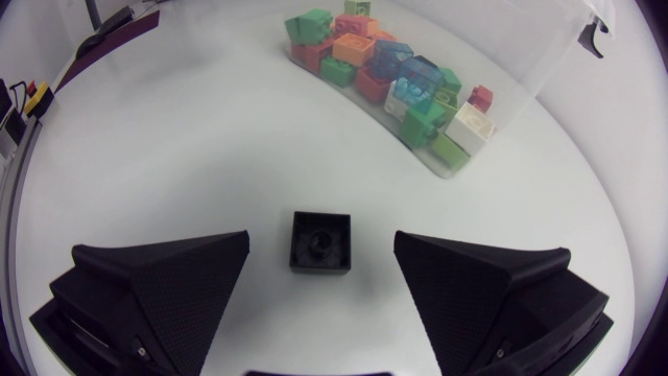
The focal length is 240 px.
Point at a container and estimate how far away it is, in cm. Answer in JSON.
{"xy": [444, 63], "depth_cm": 11.6}
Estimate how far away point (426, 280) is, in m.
0.074
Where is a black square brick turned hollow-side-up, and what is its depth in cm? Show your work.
Pixel: (320, 230)
Edges: (291, 241), (349, 244)
Span in the image = sqrt((349 - 291)^2 + (244 - 241)^2) = 58 px
Physical span ≈ 3.2 cm
Depth = focal length * physical span / span in the image = 240 * 3.2 / 58 = 13.2 cm
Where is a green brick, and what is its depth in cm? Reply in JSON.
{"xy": [337, 71], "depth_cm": 20.7}
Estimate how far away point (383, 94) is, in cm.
17.9
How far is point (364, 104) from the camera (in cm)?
20.6
